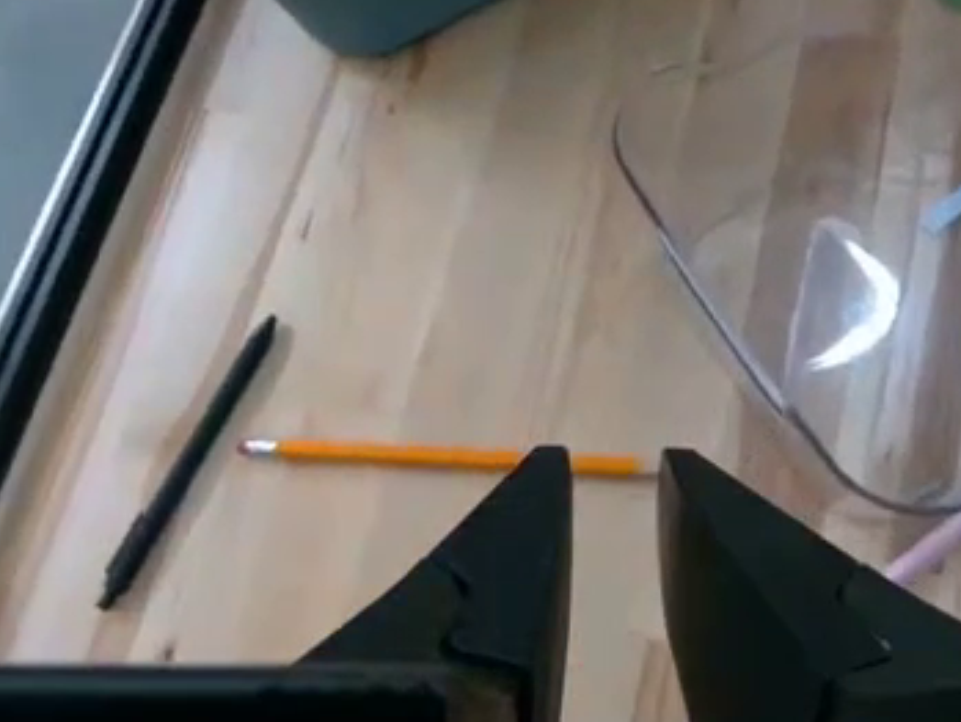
If the black pen at (x=188, y=467) drifted to the right in the image, would it gain clearance from the yellow pencil at (x=444, y=461)?
(A) no
(B) yes
Answer: A
To crop away whatever lies beyond the black pen at (x=188, y=467), on the side opposite the yellow pencil at (x=444, y=461), which edge of the image would you trim, left or right?
(A) left
(B) right
Answer: A
